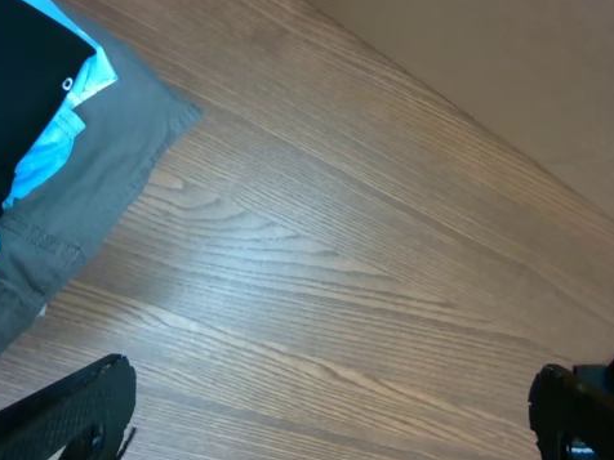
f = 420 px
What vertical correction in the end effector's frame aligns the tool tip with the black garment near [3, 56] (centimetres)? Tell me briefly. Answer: You'd move 5.6 cm up.
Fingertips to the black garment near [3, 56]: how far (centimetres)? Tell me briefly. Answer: Approximately 31.0 cm.
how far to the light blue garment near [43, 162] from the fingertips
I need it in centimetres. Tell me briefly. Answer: Close to 31.6 cm.
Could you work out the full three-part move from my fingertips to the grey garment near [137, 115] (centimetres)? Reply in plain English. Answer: 16.2 cm to the left, 0.7 cm up and 27.7 cm forward to reach the grey garment near [137, 115].
